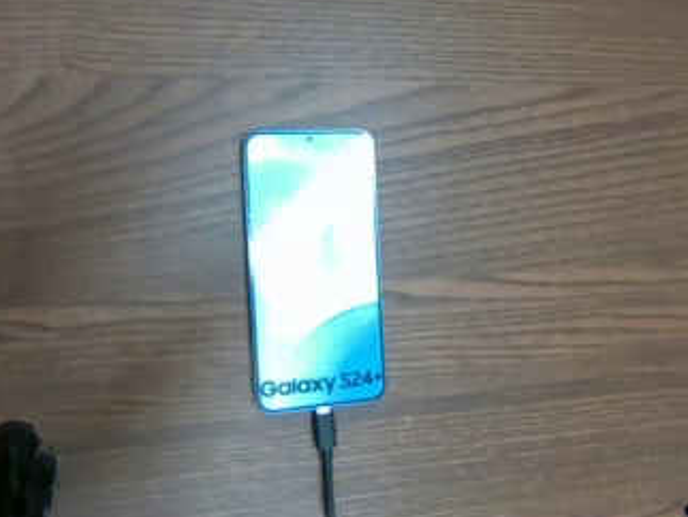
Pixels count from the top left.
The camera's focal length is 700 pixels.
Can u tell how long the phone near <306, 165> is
0.157 metres
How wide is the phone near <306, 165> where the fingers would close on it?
0.074 metres
